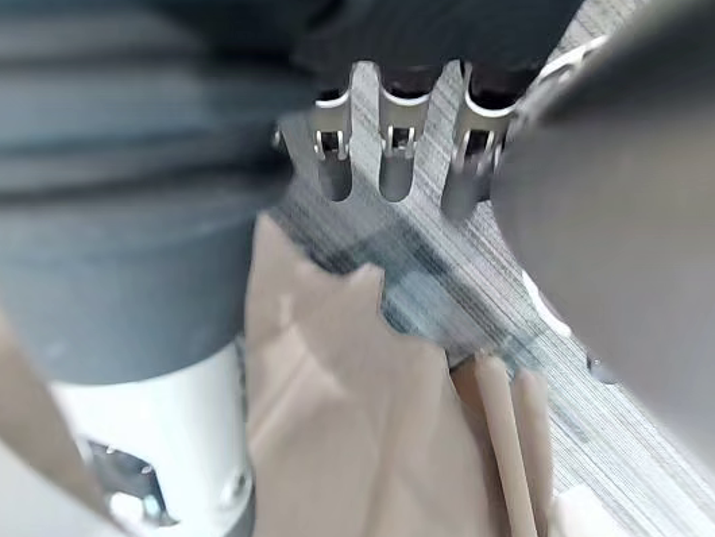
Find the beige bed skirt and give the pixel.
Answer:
[362, 445]

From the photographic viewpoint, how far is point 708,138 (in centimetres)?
7.9

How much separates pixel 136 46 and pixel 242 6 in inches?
0.44

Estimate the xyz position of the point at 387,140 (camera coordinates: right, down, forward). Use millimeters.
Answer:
(12, -50, 162)

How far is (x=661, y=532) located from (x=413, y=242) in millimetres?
667

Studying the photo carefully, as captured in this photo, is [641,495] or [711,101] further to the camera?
[641,495]

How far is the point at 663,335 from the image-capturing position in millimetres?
91

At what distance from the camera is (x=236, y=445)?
67mm

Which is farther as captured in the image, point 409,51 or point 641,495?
point 641,495

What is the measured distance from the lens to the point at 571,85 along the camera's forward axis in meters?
0.12

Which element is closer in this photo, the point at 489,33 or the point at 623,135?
the point at 489,33

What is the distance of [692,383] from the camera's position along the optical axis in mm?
86

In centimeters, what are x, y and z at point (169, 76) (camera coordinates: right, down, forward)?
(-1.8, -1.9, 4.1)

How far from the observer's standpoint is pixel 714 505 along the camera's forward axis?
66.4 cm

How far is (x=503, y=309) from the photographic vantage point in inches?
25.32

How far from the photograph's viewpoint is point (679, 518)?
2.196ft

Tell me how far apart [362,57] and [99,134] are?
0.04m

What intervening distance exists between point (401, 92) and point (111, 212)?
0.358 ft
